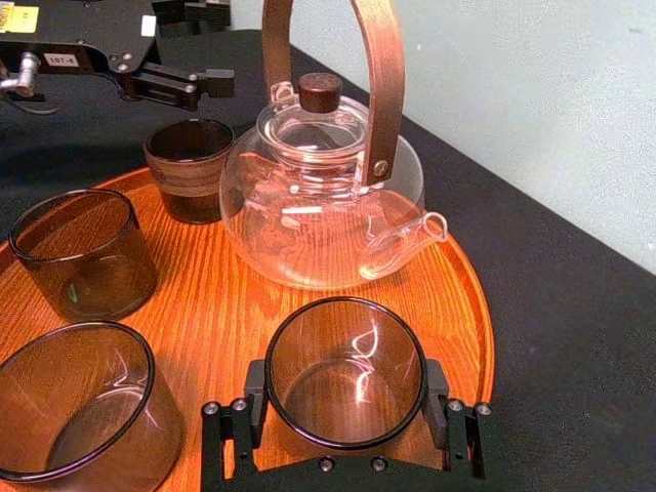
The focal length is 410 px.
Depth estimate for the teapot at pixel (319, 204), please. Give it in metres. 0.238 metres
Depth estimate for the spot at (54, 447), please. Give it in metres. 0.200 metres
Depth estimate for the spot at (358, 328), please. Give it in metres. 0.199 metres
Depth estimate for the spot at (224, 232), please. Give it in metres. 0.325 metres
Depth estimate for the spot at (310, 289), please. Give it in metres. 0.269 metres
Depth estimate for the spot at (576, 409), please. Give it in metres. 0.225 metres
